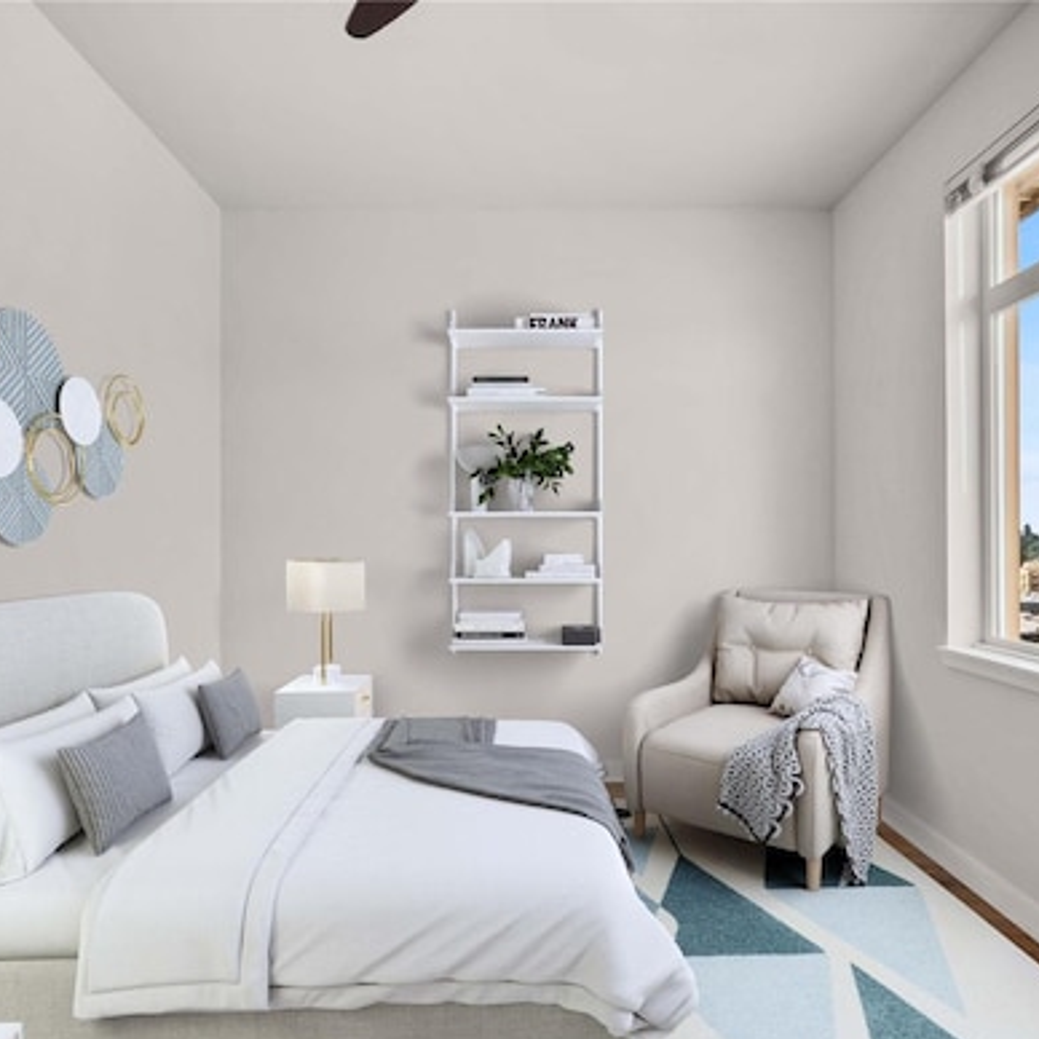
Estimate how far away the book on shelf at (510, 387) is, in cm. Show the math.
Opposite edges: (464, 390), (546, 390)
Physical size ≈ 39.5 cm
Apparent size = 546 - 464 = 82 px
Focal length ≈ 840 px
Depth = focal length * physical size / apparent size = 840 * 39.5 / 82 = 404.6 cm
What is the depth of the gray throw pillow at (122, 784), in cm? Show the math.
Opposite edges: (62, 749), (111, 846)
Physical size ≈ 26.9 cm
Apparent size = sqrt((111 - 62)^2 + (846 - 749)^2) = 109 px
Depth = focal length * physical size / apparent size = 840 * 26.9 / 109 = 207.3 cm
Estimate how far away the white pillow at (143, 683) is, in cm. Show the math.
Opposite edges: (91, 701), (191, 666)
Physical size ≈ 35.5 cm
Apparent size = sqrt((191 - 91)^2 + (701 - 666)^2) = 106 px
Depth = focal length * physical size / apparent size = 840 * 35.5 / 106 = 281.3 cm
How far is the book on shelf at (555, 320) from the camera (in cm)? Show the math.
Opposite edges: (513, 321), (597, 321)
Physical size ≈ 40.1 cm
Apparent size = 597 - 513 = 84 px
Depth = focal length * physical size / apparent size = 840 * 40.1 / 84 = 401.0 cm
